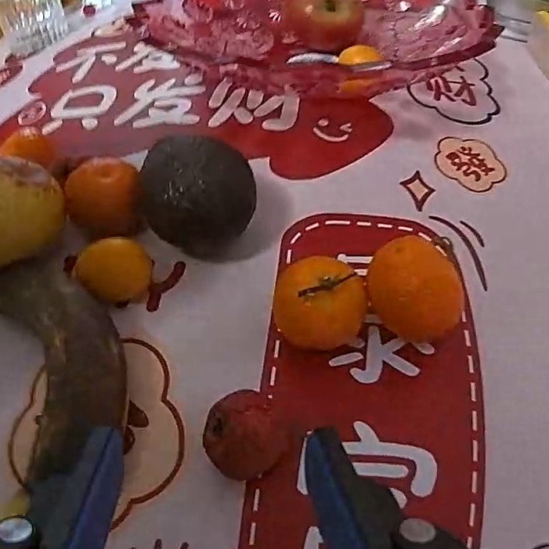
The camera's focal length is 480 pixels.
If the image were flipped only top to bottom, which side of the small red fruit at (240, 435) would the blackened banana be on, right or left? Answer in JSON. -> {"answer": "left"}
Setting something down next to the small red fruit at (240, 435) but not between the blackened banana and the small red fruit at (240, 435), which side of the small red fruit at (240, 435) should it go, left or right? Answer in JSON. -> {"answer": "right"}
